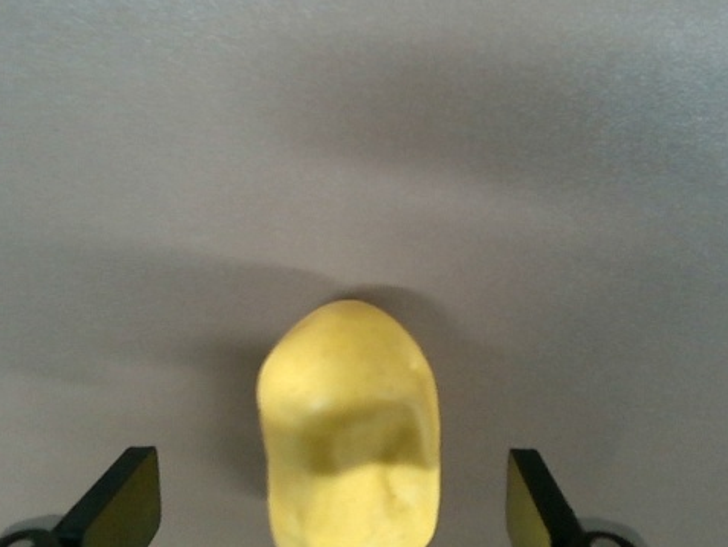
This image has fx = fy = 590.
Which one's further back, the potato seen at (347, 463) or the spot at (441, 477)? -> the spot at (441, 477)
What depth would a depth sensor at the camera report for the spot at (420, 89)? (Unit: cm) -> approximately 15.5 centimetres
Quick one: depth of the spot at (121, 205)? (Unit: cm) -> approximately 16.9 centimetres
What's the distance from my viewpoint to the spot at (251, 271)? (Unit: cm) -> approximately 17.6 centimetres
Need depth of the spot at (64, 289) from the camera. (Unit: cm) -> approximately 17.9 centimetres
